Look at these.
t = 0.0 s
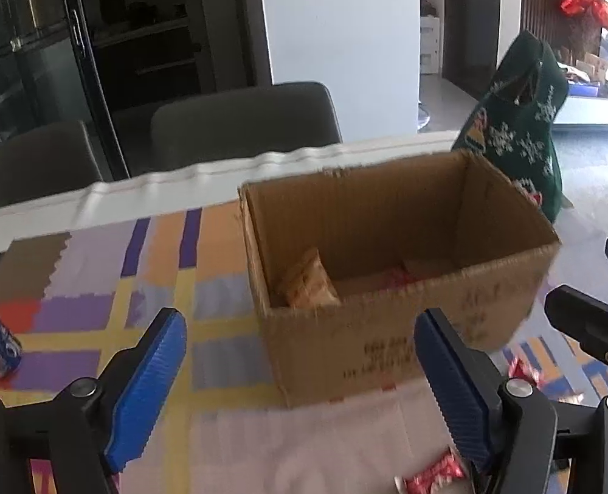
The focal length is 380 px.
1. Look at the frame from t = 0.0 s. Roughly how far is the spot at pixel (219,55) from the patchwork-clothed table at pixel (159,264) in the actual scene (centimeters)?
125.3
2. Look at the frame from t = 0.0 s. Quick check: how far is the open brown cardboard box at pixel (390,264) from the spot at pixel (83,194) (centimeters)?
59.8
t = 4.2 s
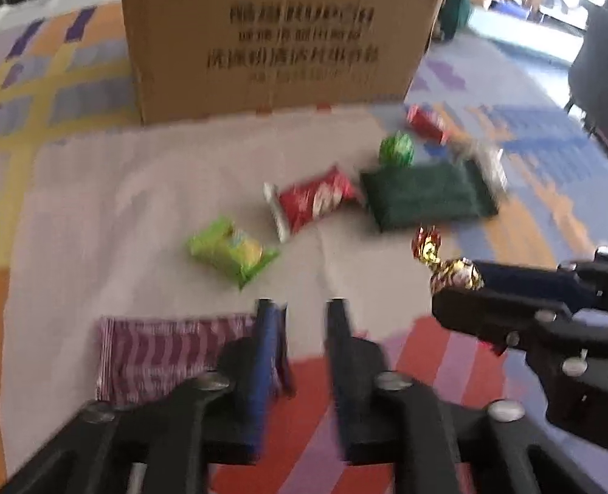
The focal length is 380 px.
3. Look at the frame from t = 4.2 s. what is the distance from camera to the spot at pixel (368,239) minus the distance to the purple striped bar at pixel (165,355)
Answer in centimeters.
5.7
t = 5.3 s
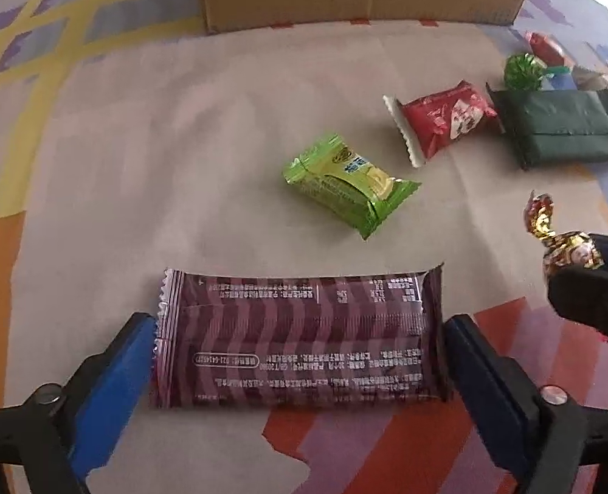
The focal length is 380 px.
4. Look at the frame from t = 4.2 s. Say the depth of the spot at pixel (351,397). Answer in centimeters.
7.9
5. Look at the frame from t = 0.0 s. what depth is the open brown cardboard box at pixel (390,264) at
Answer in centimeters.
42.2
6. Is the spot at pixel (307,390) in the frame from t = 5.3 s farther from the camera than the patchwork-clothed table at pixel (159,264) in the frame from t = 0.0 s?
No
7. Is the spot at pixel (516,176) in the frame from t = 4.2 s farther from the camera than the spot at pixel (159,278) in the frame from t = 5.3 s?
Yes
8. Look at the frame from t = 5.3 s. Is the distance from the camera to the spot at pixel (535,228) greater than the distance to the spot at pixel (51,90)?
No
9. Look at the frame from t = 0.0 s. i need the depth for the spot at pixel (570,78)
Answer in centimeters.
176.1
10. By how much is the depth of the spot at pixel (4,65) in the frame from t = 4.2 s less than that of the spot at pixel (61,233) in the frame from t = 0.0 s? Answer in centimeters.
25.6
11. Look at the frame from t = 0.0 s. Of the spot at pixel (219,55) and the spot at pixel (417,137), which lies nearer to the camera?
spot at pixel (417,137)
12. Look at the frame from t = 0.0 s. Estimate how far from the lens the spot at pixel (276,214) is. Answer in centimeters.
34.7
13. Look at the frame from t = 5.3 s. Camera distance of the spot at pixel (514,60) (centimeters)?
17.0
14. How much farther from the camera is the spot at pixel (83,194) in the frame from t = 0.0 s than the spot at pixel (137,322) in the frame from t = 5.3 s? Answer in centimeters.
54.6
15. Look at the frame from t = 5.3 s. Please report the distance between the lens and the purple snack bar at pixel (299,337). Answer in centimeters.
11.3
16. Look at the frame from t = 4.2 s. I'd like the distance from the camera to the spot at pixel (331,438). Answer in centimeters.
15.9
